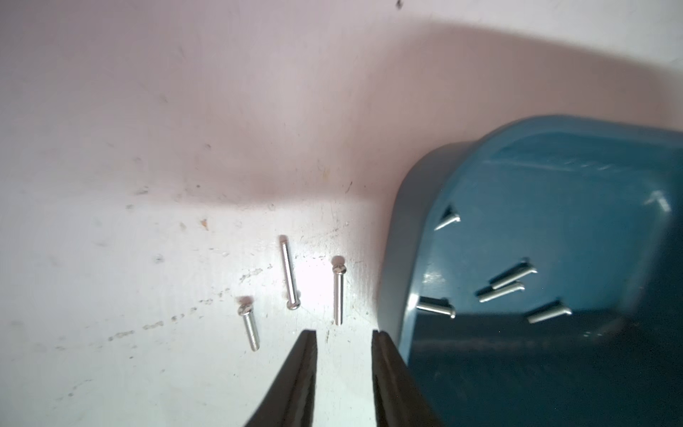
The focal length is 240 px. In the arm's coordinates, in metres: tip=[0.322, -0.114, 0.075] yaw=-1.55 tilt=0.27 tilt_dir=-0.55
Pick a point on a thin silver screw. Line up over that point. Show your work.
Thin silver screw: pixel (245, 310)
Where the gripper would land: (326, 265)
Offset right in the picture: about -0.053 m
Offset up in the picture: about -0.023 m
Picture right, in the arm's axes = (cos(yaw), sin(yaw)) = (cos(-1.55), sin(-1.55)) = (0.021, -1.000)
Picture up, in the arm's axes = (-sin(yaw), cos(yaw)) = (1.000, 0.021)
Move = offset right * picture right + offset up * picture up = -0.053 * (0.021, -1.000) + (-0.023) * (1.000, 0.021) = (-0.024, 0.053) m
Goal = tip + move = (0.322, -0.114) + (-0.024, 0.053) = (0.298, -0.061) m
Length of the move = sqrt((-0.024)^2 + 0.053^2) = 0.058 m
Lined up before the move (within 0.02 m)? 0.058 >= 0.02, so no
